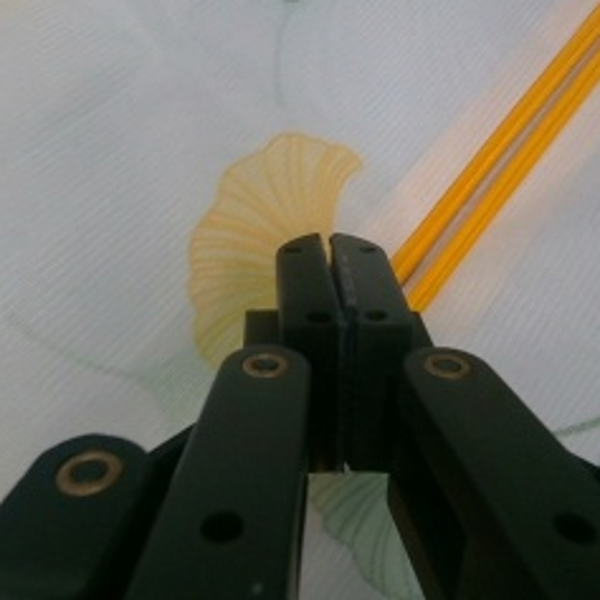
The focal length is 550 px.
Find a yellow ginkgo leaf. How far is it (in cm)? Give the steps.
Pixel: (279, 188)
Opposite edges: (195, 310), (322, 142)
Span in pixels = √((322 − 195)² + (310 − 142)²) = 211 px
Actual span ≈ 4.7 cm
Depth = focal length × actual span ÷ span in pixels = 550 × 4.7 ÷ 211 = 12.3 cm
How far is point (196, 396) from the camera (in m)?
0.108
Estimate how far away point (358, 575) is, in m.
0.098
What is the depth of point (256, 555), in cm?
4.4
